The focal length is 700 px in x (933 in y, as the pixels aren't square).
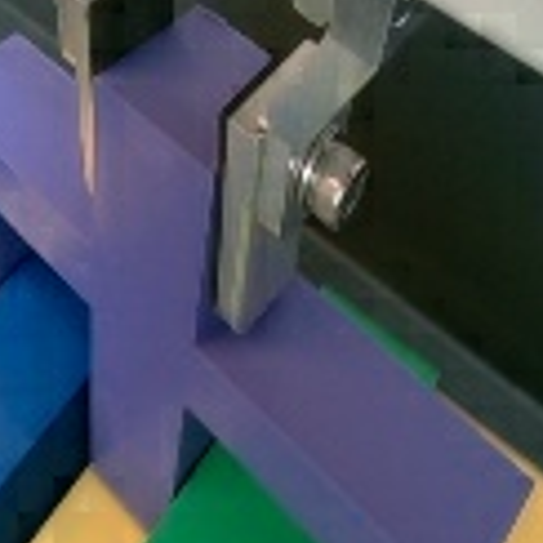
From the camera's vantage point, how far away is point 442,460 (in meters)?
0.142

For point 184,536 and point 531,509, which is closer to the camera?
point 184,536

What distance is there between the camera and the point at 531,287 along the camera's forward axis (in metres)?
0.276

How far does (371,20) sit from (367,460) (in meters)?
0.062

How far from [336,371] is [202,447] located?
41 mm

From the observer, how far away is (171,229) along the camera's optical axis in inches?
5.26

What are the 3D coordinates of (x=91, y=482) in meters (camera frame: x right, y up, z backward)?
(-0.052, -0.046, -0.194)

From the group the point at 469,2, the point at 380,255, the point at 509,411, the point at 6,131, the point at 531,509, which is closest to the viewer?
the point at 469,2

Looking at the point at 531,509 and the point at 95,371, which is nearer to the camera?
the point at 95,371

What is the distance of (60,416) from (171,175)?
0.075 meters

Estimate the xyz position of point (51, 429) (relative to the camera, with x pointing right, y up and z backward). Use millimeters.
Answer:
(-58, -31, -176)

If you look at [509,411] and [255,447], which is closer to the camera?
[255,447]

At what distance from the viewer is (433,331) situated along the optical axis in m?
0.300

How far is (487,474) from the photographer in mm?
142

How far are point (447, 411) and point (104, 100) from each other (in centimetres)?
8.4

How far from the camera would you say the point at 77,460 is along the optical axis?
195mm

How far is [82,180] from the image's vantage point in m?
0.163

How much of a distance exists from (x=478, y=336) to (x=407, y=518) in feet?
0.562

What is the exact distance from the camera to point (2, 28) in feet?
1.237

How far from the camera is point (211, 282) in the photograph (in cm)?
13.8

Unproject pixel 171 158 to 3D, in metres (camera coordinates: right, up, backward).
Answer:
(-0.018, 0.015, -0.126)

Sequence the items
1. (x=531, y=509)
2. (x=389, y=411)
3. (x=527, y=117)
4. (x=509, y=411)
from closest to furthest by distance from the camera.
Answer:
1. (x=389, y=411)
2. (x=531, y=509)
3. (x=527, y=117)
4. (x=509, y=411)

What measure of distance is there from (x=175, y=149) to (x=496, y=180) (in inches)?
6.88
